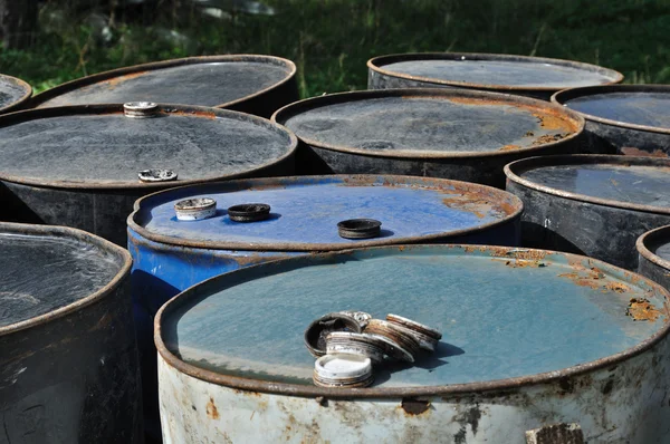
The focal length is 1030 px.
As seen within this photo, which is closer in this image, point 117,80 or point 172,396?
point 172,396

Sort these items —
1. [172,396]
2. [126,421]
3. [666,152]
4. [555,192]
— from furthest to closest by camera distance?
1. [666,152]
2. [555,192]
3. [126,421]
4. [172,396]

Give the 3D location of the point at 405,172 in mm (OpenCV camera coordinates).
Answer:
(311, -218, 4531)

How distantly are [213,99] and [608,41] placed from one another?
799cm

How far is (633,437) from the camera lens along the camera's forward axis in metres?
2.62

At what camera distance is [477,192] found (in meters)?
4.22

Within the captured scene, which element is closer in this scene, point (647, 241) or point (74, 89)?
point (647, 241)

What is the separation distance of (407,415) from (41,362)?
1149mm

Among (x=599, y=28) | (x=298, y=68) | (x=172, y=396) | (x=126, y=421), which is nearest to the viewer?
(x=172, y=396)

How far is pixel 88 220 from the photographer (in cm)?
411

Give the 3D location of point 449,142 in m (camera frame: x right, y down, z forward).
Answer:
(0.54, -0.38, 4.88)

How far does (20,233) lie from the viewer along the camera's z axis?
388 cm

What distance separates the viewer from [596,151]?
5.21 m

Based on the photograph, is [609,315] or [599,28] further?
[599,28]

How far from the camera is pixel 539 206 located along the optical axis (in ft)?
13.4

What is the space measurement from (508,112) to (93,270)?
9.29 ft

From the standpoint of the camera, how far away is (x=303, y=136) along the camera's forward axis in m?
5.12

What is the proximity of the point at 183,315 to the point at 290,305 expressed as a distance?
0.32 meters

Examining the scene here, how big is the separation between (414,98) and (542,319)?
127 inches

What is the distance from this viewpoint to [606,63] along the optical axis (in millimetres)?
11961

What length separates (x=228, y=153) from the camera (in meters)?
4.84

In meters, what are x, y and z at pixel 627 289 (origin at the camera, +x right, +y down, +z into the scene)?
(0.89, 0.21, 3.15)

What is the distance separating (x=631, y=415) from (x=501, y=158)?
208 cm
